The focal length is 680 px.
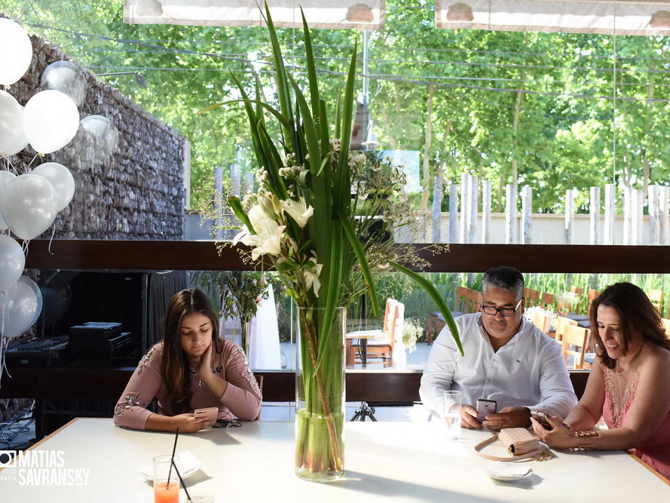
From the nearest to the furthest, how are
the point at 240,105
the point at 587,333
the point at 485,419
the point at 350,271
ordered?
1. the point at 350,271
2. the point at 485,419
3. the point at 587,333
4. the point at 240,105

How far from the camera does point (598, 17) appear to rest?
14.1 feet

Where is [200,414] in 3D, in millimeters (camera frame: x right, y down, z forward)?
(-439, 531, 2212)

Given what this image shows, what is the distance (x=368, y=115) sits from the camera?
13.9 ft

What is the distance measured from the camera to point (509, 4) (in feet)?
14.2

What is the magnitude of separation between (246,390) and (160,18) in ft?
8.94

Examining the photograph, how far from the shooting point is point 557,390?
2.72 m

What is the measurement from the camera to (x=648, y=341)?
7.89 feet

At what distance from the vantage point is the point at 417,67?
4321 mm

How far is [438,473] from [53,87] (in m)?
3.59

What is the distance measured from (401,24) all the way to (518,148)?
3.54ft

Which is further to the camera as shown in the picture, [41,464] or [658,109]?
[658,109]

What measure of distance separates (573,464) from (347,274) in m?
0.87

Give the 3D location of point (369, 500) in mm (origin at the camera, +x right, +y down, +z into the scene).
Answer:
(86, 613, 1663)

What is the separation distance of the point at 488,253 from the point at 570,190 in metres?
1.03

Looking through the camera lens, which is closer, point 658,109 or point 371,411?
point 371,411

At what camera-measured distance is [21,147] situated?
3.59 metres

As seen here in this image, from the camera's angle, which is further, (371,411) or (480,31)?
(480,31)

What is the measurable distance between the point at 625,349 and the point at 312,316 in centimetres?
132

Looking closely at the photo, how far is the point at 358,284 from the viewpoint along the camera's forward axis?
1.87m

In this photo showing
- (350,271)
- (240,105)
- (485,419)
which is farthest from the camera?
(240,105)

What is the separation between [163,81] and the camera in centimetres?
425

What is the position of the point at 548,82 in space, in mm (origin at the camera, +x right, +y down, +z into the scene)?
(1366, -1081, 4294)
